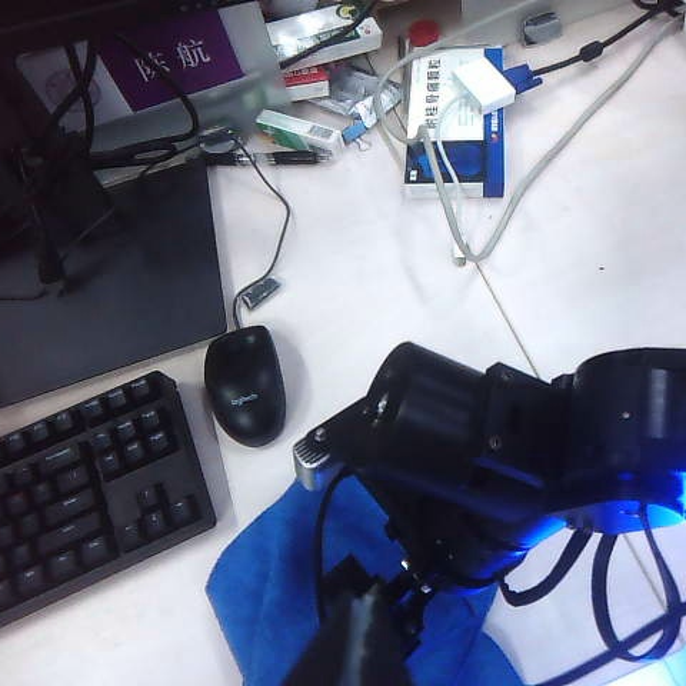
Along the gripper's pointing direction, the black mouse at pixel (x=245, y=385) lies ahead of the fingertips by 37.7 cm.
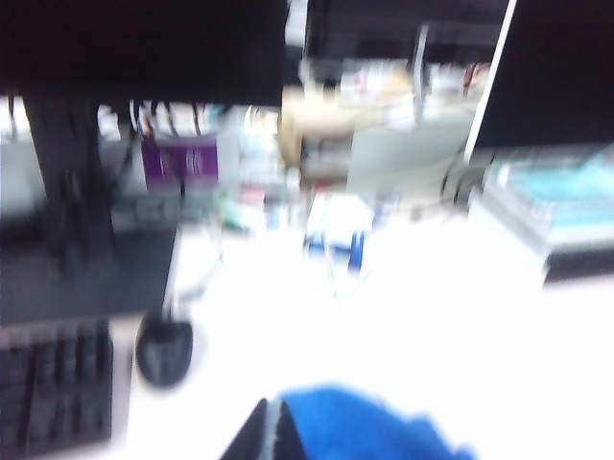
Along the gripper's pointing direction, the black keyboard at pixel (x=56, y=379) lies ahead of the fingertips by 24.2 cm.
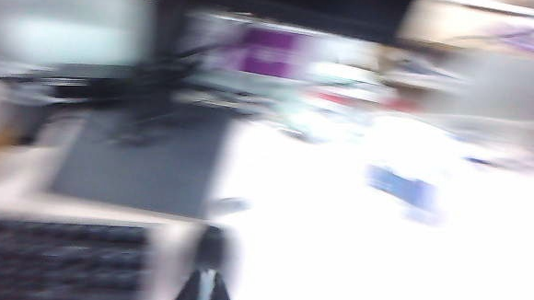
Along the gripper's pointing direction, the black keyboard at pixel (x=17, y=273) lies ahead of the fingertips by 21.3 cm.
